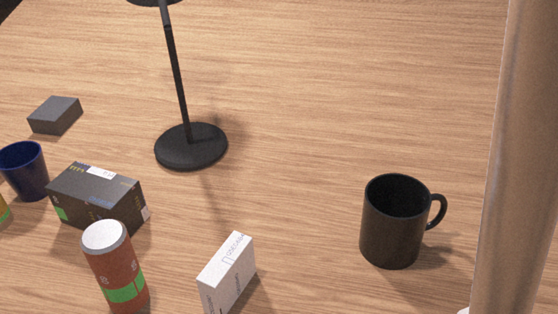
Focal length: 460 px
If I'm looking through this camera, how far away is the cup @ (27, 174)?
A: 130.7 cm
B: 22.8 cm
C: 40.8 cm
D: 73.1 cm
D

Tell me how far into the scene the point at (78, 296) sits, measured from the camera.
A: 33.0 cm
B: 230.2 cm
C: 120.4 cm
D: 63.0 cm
D

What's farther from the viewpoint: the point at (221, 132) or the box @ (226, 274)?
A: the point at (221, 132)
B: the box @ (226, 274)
A

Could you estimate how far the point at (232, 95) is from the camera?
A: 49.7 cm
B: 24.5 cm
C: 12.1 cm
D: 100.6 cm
D

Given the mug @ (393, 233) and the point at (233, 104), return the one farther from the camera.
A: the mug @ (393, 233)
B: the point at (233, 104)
B

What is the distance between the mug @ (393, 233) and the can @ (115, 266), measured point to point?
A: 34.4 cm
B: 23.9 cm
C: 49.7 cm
A

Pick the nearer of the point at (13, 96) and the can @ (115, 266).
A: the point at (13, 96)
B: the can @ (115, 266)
B

